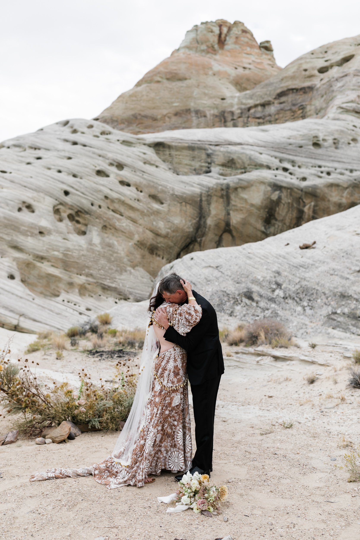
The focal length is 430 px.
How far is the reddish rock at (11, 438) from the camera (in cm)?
487.9
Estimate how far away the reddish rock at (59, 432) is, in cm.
492.6
